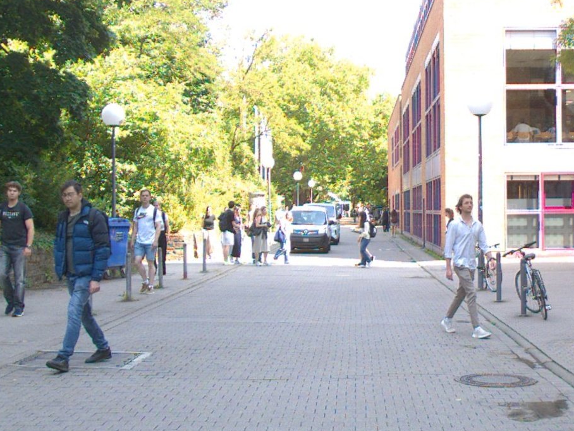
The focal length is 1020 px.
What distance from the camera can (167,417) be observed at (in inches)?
317

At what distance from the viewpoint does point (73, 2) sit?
73.4ft

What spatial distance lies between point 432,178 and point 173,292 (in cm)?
2101

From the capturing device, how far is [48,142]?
73.5 feet

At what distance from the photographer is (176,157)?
33.0 metres

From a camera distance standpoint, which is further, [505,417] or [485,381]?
[485,381]

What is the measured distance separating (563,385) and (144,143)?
29715mm

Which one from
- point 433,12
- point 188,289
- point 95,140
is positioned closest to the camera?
point 188,289

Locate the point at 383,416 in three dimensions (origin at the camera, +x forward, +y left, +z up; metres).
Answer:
(7.97, -0.75, -1.50)

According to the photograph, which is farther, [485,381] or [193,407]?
[485,381]

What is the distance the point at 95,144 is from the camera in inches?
1315

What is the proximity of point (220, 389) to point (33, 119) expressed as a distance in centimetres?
1437

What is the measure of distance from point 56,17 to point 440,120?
20957 millimetres

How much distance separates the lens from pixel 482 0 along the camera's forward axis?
1331 inches

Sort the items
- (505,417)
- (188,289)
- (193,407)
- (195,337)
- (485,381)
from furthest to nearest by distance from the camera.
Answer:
(188,289) → (195,337) → (485,381) → (193,407) → (505,417)

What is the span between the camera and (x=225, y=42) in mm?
71738

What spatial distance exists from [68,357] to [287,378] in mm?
2141

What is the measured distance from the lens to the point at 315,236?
132ft

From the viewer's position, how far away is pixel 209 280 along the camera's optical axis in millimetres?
24644

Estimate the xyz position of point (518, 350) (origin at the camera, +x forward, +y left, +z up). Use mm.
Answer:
(12039, -2773, -1541)

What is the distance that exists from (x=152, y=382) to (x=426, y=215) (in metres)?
34.7

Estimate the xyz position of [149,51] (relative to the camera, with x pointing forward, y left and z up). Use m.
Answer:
(44.31, 5.78, 6.65)

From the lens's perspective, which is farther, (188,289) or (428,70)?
(428,70)
